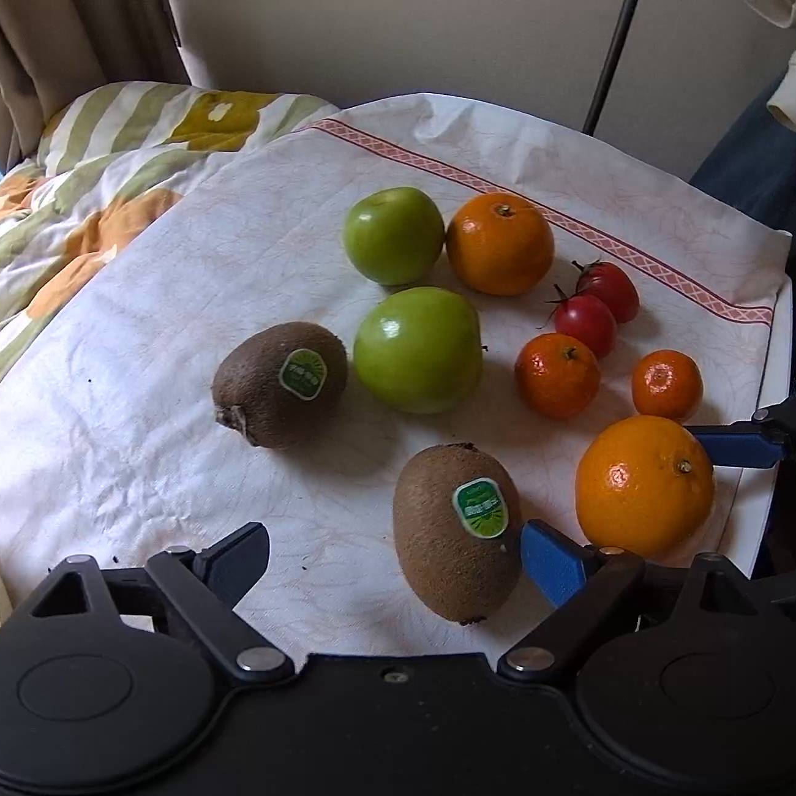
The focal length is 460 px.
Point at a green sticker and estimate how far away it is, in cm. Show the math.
Pixel: (480, 508)
Endpoints: (469, 482), (494, 537)
Size in pixels = √((494 − 469)² + (537 − 482)²) = 60 px
True size ≈ 1.9 cm
Depth = focal length × true size ÷ size in pixels = 460 × 1.9 ÷ 60 = 14.6 cm
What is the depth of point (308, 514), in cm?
19.1
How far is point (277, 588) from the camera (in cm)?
17.7
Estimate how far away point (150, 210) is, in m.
0.544
